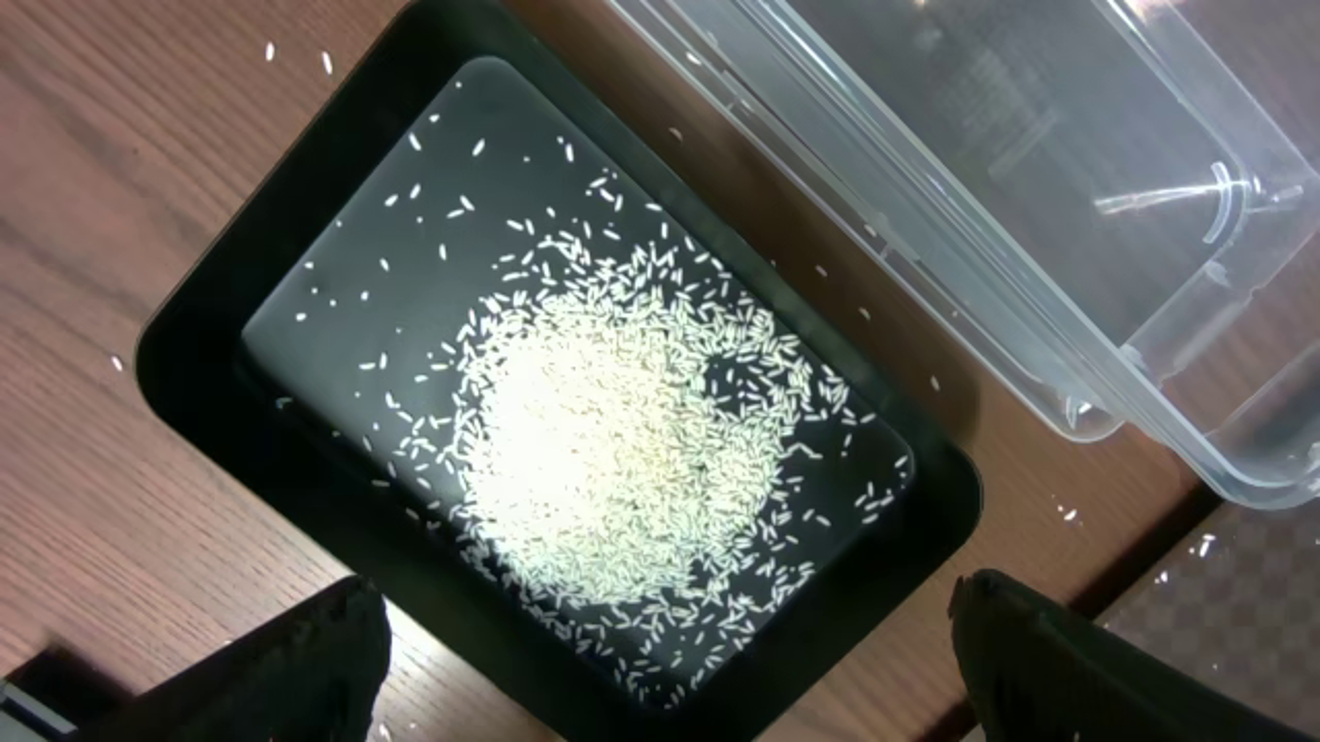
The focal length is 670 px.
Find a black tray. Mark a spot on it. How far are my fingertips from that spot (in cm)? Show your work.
Where the fingertips would meet: at (657, 608), depth ≈ 9.5 cm
Black tray: at (221, 351), depth ≈ 26.5 cm
Forward = object depth - fingertip depth = 26.5 - 9.5 = 17.0 cm
Right of the fingertips ≈ -17.6 cm
Down from the fingertips ≈ -4.2 cm
Straight-line distance = sqrt(forward^2 + right^2 + down^2) = sqrt(17.0^2 + (-17.6)^2 + (-4.2)^2) = 24.8 cm
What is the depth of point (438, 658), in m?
0.30
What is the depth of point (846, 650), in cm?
26.9
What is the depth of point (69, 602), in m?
0.29
